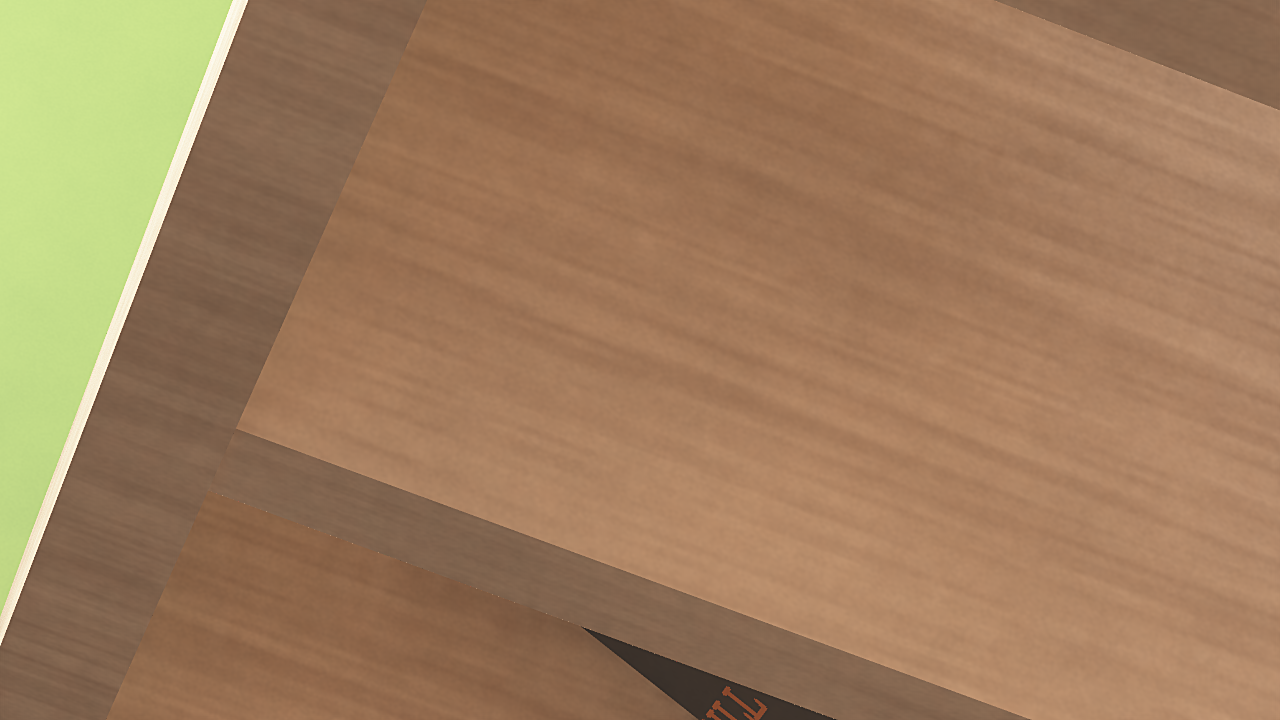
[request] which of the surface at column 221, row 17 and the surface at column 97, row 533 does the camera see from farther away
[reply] surface at column 221, row 17
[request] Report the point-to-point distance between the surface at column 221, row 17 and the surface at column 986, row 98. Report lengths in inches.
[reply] 19.4
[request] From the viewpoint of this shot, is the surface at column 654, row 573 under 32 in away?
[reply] Yes
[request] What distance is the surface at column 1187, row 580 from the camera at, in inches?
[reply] 20.2
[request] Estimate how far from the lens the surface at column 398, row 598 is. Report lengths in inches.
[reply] 25.0
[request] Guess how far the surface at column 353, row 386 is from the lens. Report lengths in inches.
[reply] 19.5
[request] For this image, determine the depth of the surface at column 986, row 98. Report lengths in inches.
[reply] 21.2
